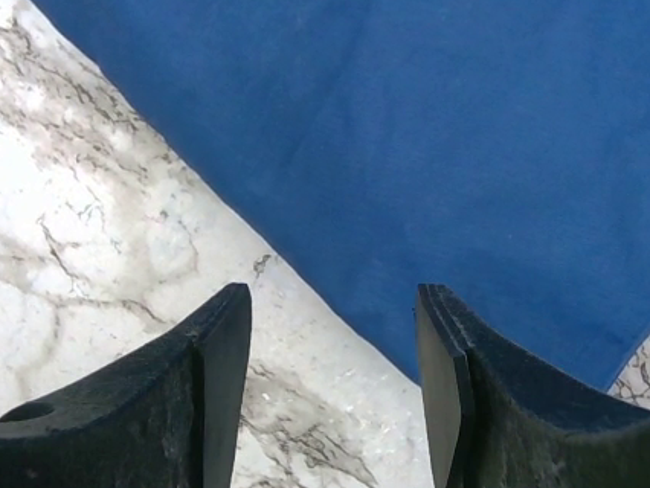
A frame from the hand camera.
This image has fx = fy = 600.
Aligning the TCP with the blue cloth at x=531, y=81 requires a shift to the right.
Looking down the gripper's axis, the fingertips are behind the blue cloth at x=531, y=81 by 0.10 m.
